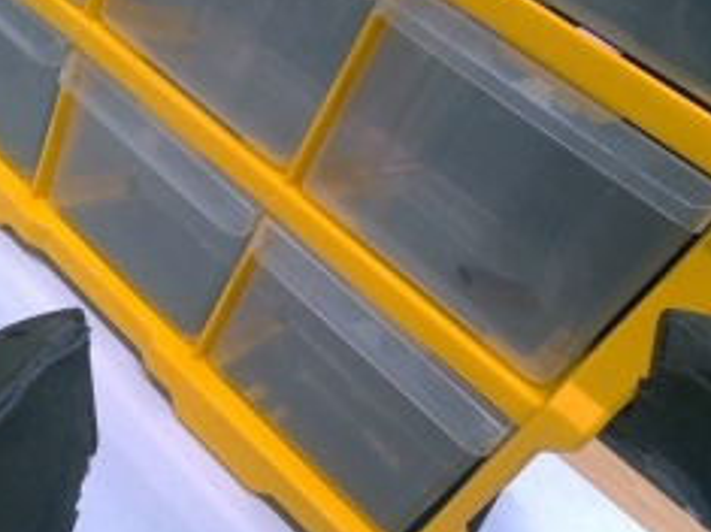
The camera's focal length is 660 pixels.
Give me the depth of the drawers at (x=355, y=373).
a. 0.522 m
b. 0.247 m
b
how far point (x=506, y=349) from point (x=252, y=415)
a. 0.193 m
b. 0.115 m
b
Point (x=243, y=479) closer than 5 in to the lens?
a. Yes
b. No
b
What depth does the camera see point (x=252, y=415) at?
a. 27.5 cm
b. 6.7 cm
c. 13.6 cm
a
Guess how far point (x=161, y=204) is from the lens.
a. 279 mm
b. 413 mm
a
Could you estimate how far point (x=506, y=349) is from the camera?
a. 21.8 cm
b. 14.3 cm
a
